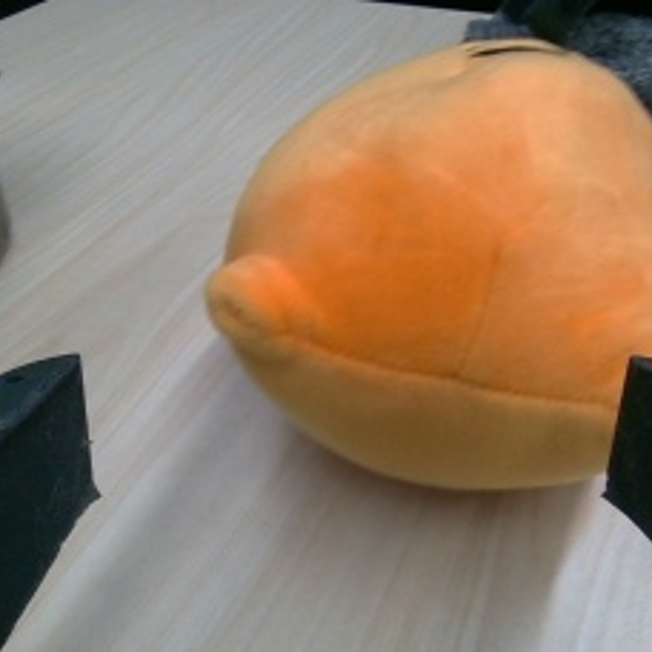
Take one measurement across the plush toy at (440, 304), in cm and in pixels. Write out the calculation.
Physical size ≈ 10.2 cm
Edges: (323, 444), (626, 86)
Size in the image = √((626 − 323)² + (444 − 86)²) = 469 px
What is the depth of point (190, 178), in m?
0.325
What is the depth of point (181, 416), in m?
0.212
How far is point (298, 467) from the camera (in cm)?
19.5
